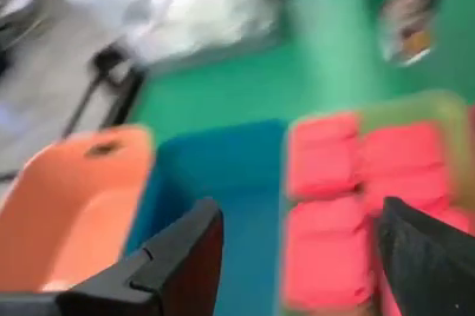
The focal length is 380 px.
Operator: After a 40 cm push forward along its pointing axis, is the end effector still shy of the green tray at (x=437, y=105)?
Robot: No
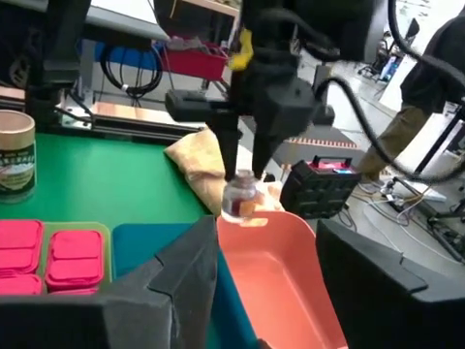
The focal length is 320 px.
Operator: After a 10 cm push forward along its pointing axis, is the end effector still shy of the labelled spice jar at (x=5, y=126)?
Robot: Yes
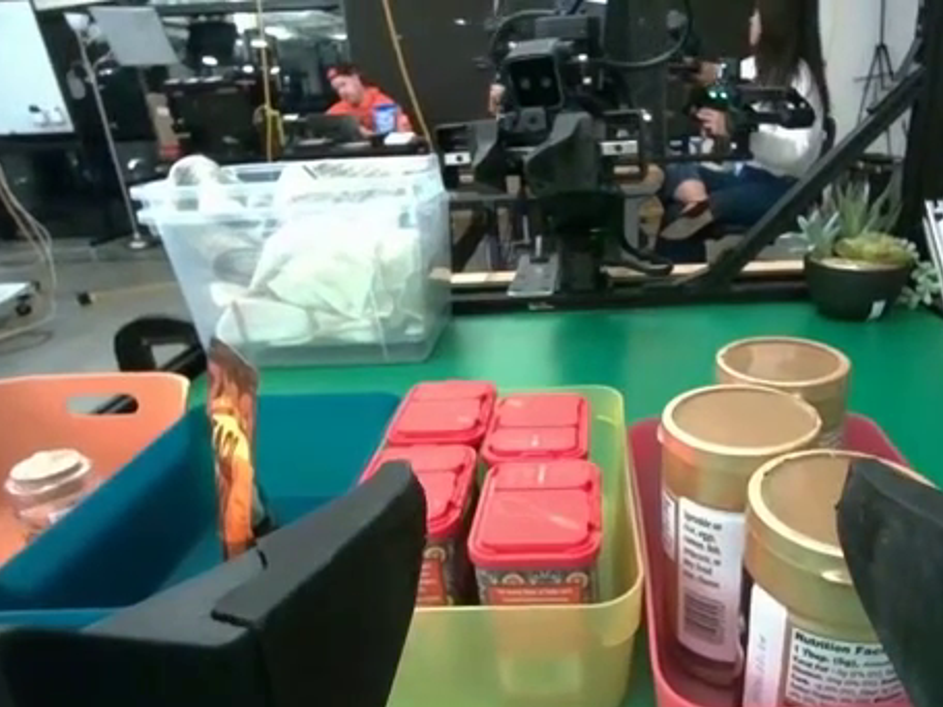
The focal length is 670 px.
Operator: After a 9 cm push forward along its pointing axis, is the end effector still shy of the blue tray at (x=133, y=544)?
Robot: Yes
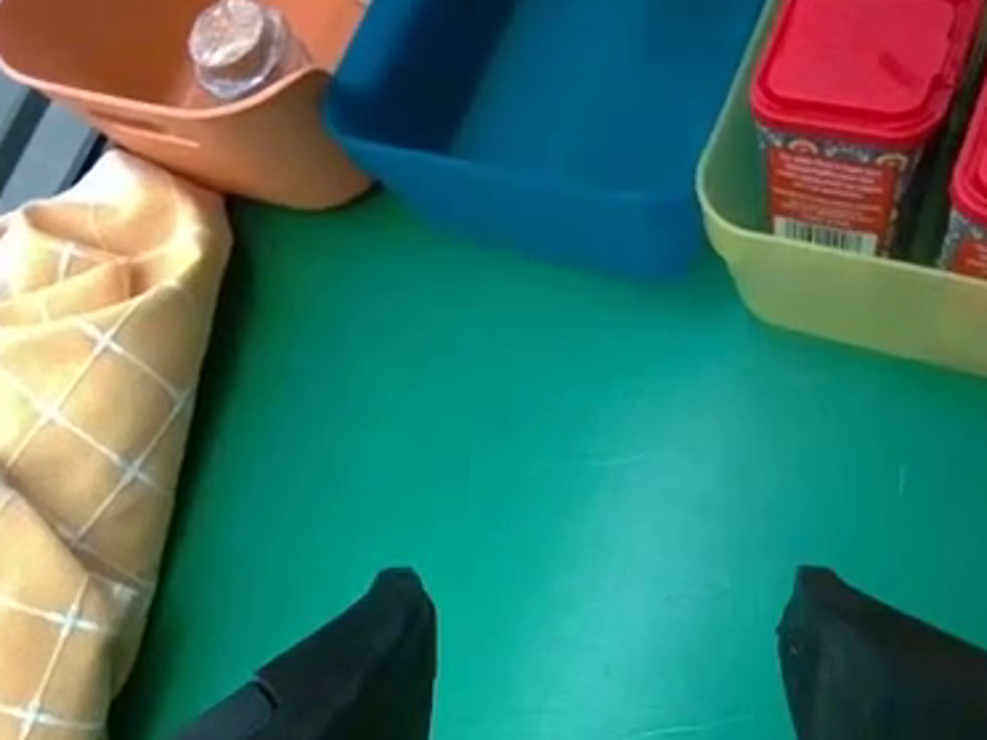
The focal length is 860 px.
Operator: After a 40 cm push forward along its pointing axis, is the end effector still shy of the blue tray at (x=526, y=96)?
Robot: No
